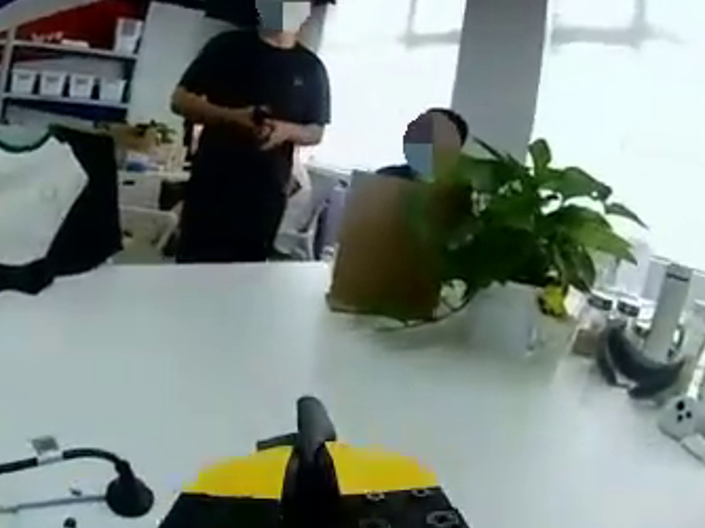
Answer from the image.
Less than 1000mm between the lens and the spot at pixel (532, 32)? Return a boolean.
False
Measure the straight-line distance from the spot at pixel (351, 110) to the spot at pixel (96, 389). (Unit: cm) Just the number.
354.8
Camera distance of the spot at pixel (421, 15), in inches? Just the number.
117.3
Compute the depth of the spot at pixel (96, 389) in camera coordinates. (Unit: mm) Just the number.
391
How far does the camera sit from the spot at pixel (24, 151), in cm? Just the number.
67.2
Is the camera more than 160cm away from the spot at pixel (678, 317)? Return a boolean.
False
